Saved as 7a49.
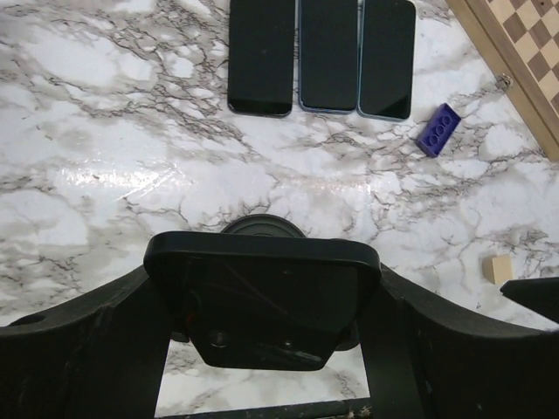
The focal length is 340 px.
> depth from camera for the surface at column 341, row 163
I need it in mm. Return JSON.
{"estimate_mm": 399}
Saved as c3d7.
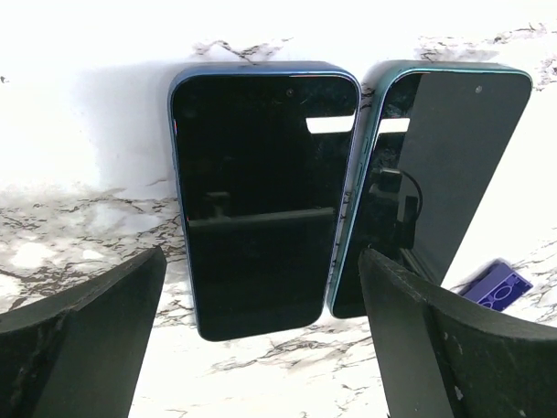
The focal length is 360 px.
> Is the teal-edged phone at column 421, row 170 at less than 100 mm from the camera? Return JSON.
{"estimate": false}
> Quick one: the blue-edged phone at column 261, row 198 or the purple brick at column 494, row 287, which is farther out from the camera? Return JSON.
{"estimate": "purple brick"}
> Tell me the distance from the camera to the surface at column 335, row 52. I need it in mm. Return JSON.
{"estimate_mm": 134}
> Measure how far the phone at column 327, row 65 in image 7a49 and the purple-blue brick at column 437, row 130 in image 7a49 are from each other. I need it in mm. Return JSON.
{"estimate_mm": 158}
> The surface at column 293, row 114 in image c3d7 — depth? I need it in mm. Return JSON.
{"estimate_mm": 132}
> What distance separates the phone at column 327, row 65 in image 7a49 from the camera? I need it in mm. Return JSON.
{"estimate_mm": 385}
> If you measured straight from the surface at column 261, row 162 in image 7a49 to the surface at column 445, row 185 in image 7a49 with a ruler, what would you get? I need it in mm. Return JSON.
{"estimate_mm": 242}
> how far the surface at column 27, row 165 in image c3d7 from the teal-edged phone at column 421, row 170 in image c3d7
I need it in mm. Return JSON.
{"estimate_mm": 161}
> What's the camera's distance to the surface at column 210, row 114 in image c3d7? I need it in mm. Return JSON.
{"estimate_mm": 125}
